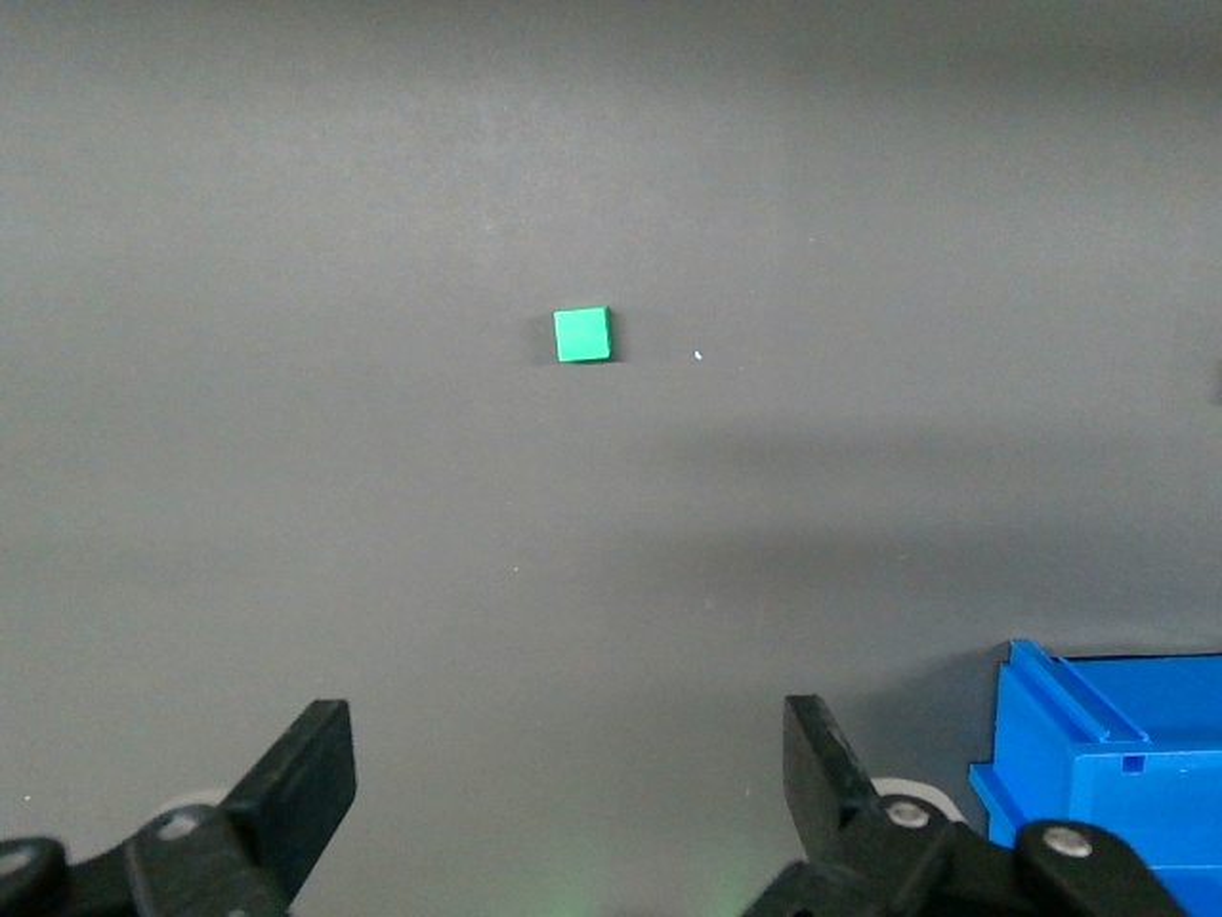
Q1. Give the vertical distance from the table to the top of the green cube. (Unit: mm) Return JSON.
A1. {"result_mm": 25}

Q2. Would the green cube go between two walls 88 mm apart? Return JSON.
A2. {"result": true}

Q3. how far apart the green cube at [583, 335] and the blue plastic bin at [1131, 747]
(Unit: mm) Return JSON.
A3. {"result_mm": 446}

